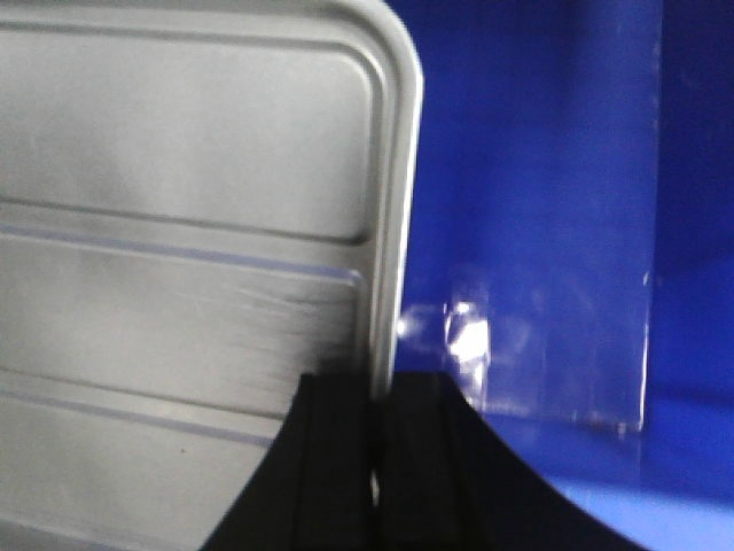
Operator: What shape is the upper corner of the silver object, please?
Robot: The corner is rounded.
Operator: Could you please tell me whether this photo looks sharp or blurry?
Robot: The photo looks rather blurry and soft overall.
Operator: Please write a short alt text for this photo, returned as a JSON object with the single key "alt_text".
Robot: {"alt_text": "Blurry close-up of dark gripper fingers at the edge of a silver, ridged tray-like object beside a shiny blue surface."}
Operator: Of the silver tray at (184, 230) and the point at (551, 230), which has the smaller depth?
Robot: silver tray
